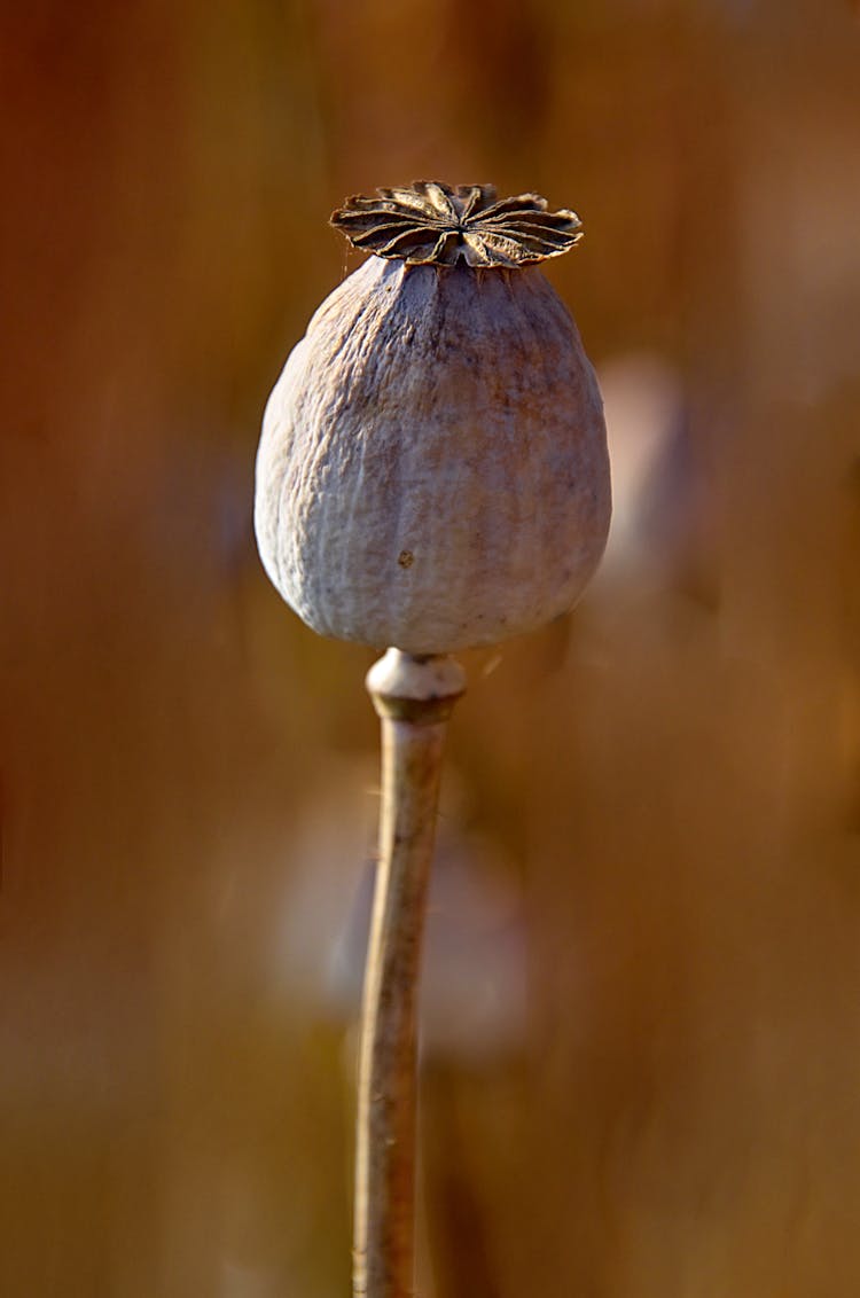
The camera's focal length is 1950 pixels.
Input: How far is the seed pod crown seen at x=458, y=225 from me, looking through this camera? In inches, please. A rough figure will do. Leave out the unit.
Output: 8
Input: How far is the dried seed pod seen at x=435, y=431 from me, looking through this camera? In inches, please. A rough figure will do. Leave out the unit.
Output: 8
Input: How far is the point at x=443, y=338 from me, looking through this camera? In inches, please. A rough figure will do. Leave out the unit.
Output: 8
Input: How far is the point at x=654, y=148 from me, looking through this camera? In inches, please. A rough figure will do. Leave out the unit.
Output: 10
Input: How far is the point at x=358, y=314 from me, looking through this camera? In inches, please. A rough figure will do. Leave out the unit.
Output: 8
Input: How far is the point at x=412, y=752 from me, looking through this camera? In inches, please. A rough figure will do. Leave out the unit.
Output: 9
